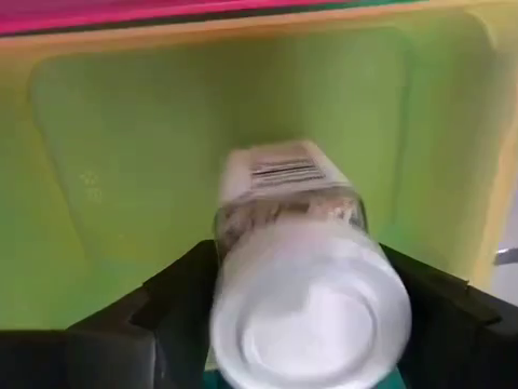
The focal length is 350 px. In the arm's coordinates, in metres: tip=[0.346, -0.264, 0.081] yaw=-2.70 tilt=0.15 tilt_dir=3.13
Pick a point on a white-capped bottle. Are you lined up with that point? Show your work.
White-capped bottle: at (291, 205)
Spot straight below the gripper: (293, 256)
Error right in the picture ≈ -0.004 m
Error up in the picture ≈ 0.024 m
Picture right, in the arm's axes = (cos(yaw), sin(yaw)) = (cos(-2.70), sin(-2.70)) = (-0.904, -0.427)
Picture up, in the arm's axes = (-sin(yaw), cos(yaw)) = (0.427, -0.904)
Move = error right × picture right + error up × picture up = -0.004 × (-0.904, -0.427) + 0.024 × (0.427, -0.904) = (0.014, -0.020) m
Goal = tip + move = (0.346, -0.264) + (0.014, -0.020) = (0.360, -0.284) m
Length of the move = √(0.014² + (-0.020)²) = 0.024 m
Lined up (within 0.02 m)? 0.024 ≥ 0.02, so no
